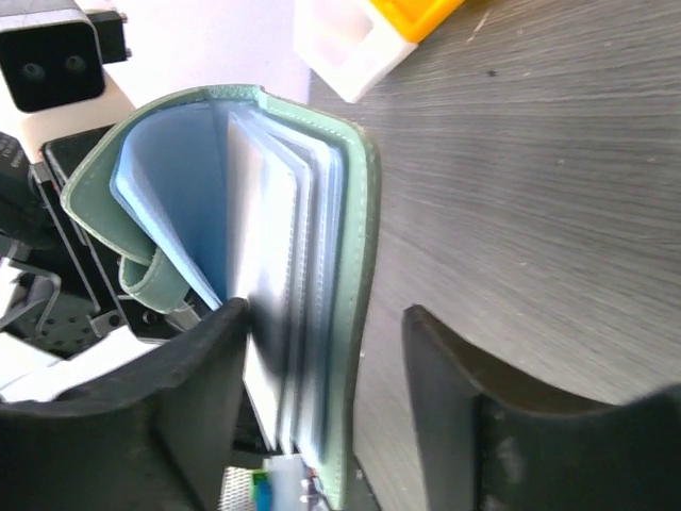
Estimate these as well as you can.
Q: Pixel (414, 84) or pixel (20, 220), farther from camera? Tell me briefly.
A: Looks like pixel (414, 84).
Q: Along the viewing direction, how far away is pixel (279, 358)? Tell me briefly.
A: Somewhere near 5.2 inches.
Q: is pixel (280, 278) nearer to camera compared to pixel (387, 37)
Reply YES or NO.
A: YES
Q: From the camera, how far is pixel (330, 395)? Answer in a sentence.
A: I'd say 4.8 inches.
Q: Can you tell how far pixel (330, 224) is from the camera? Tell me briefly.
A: Depth: 4.5 inches.
